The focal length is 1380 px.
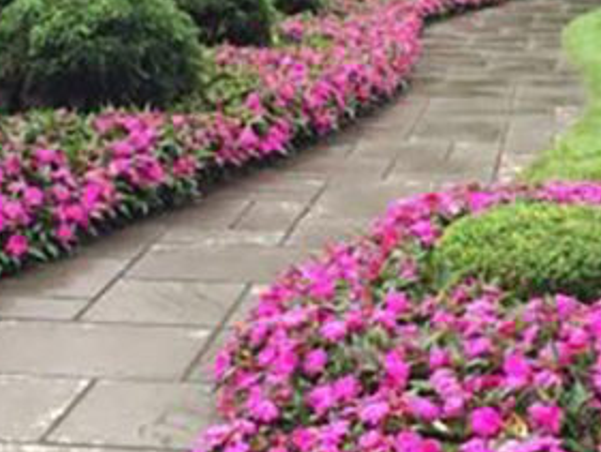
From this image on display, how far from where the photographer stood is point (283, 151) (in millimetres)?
7108

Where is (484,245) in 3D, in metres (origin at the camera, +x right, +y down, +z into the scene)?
(0.57, 0.06, 4.34)

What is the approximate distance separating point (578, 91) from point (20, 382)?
5.76 meters

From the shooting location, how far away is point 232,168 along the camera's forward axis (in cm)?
685

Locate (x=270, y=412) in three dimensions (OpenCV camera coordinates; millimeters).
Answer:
(-74, 457, 3385)

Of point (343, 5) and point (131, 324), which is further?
point (343, 5)

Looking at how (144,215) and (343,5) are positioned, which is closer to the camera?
(144,215)

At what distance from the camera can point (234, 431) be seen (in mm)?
3304

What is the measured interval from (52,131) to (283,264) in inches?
64.9

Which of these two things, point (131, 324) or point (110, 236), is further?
point (110, 236)

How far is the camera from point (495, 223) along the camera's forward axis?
14.6ft

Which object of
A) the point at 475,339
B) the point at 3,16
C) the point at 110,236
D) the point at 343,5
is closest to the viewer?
the point at 475,339

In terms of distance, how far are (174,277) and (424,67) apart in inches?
210

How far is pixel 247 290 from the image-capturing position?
5.07m

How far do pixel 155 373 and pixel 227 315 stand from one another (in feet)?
1.96

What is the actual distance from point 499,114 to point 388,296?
14.6 ft

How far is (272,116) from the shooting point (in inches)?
288

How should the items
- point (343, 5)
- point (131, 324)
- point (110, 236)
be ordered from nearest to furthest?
point (131, 324) → point (110, 236) → point (343, 5)

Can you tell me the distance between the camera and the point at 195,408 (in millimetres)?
3952

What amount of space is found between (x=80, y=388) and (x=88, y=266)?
132cm

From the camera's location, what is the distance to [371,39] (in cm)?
979

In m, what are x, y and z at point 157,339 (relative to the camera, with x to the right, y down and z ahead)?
(-0.47, 0.38, 4.54)

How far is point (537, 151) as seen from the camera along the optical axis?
727 centimetres
